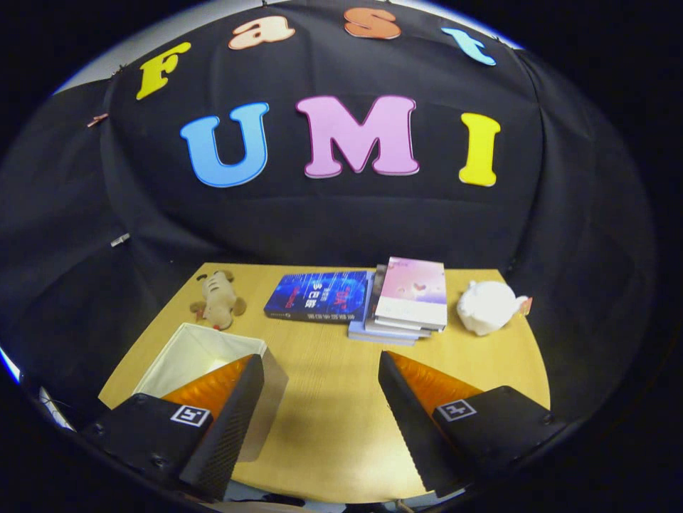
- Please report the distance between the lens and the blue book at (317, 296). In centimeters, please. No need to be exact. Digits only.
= 60
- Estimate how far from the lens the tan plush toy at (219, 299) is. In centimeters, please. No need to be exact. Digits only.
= 59
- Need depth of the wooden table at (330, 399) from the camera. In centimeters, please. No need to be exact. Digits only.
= 39
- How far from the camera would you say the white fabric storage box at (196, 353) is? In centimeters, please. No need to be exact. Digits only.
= 39
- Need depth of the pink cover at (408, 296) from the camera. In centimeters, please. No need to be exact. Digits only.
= 53
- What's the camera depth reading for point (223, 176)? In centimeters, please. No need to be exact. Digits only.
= 69
